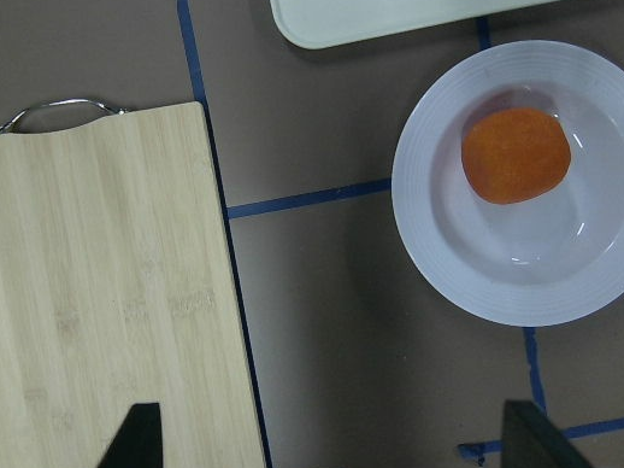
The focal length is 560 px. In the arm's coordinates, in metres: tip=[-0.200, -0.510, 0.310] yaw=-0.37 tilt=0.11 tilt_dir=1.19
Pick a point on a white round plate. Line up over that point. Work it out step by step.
White round plate: pixel (543, 261)
Going straight down, the gripper lands at: (301, 280)
Gap right in the picture ≈ 0.201 m
Gap up in the picture ≈ 0.013 m
Picture right, in the arm's axes = (cos(yaw), sin(yaw)) = (cos(-0.37), sin(-0.37)) = (0.932, -0.362)
Picture up, in the arm's axes = (-sin(yaw), cos(yaw)) = (0.362, 0.932)
Move = gap right × picture right + gap up × picture up = 0.201 × (0.932, -0.362) + 0.013 × (0.362, 0.932) = (0.192, -0.061) m
Goal = tip + move = (-0.200, -0.510) + (0.192, -0.061) = (-0.008, -0.571) m
Distance to move = √(0.192² + (-0.061)²) = 0.201 m
Already lined up (within 0.02 m)? 0.201 ≥ 0.02, so no
